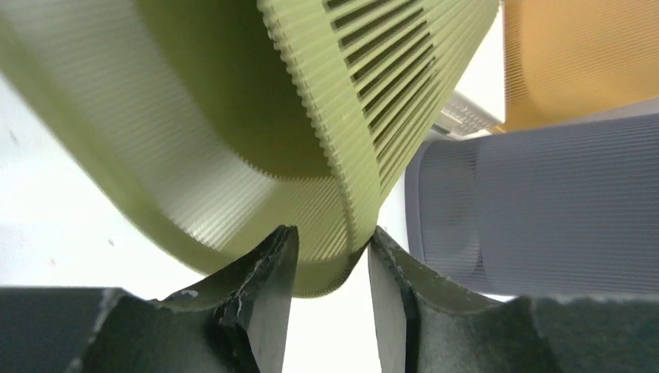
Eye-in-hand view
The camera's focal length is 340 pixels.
Q: When you look at this photo, can you tell me which of the two, the container located at <233, 116> or the point at <489, 83>, is positioned farther away from the camera that took it?
A: point at <489, 83>
Q: Could you estimate how far the point at <454, 151> is from the camera? In meters, please. Roughly is fine. Just the number.
A: 0.48
Q: Compare the depth of the point at <626, 227> and the point at <185, 224>. Which is farther?
A: point at <626, 227>
Q: Figure out the depth difference between the point at <183, 247> and the closer point at <239, 271>
In meters, please. Roughly is fine. Just the number.
A: 0.09
Q: how far is it the point at <239, 271> to the container located at <233, 116>
In meters, please. Roughly is fine. Just the number.
A: 0.15
Q: What depth would a depth sensor at the camera report for the point at <277, 197>? In meters, please. Roughly is fine. Just the number.
A: 0.21
